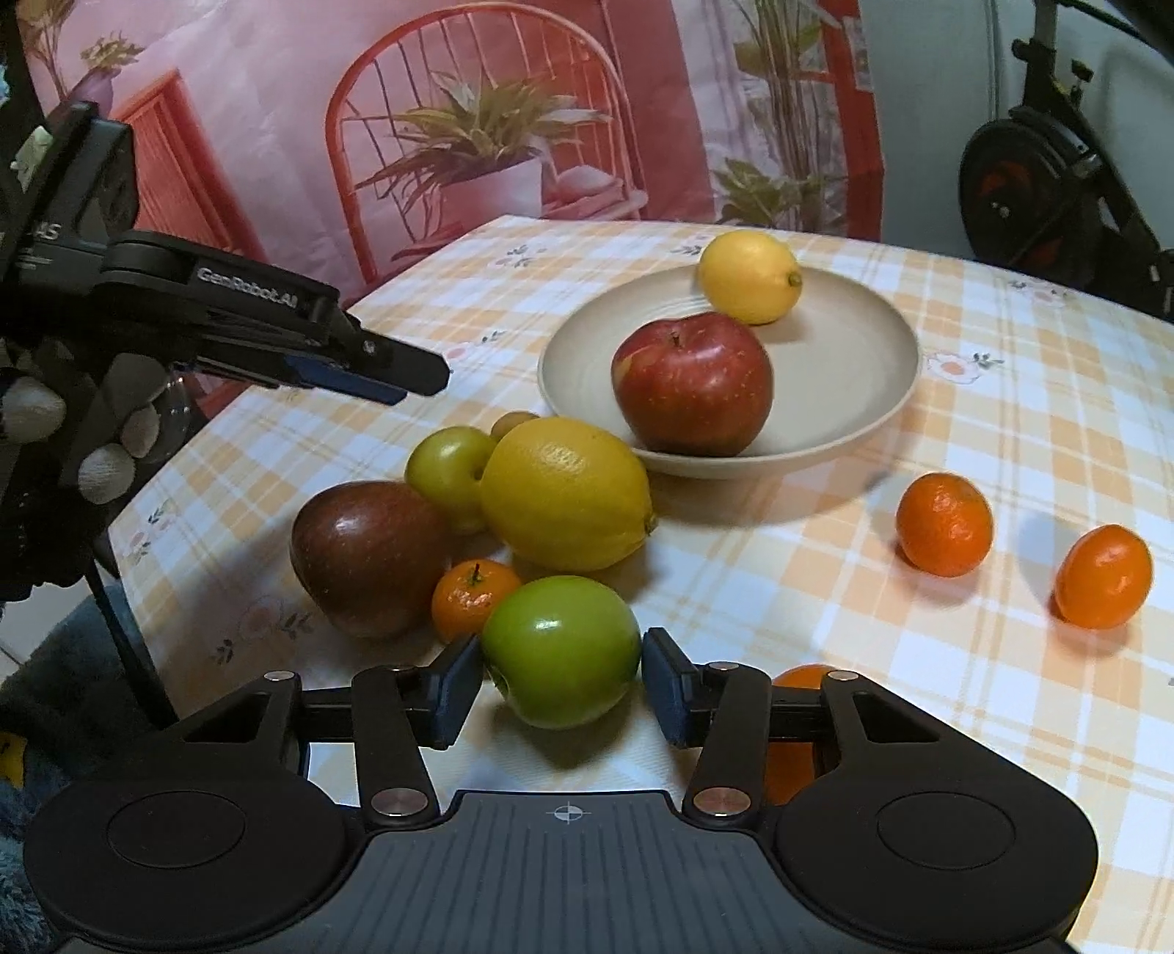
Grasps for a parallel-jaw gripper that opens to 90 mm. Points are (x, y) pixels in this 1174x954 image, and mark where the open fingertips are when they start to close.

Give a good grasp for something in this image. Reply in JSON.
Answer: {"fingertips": [[869, 514], [1007, 577]]}

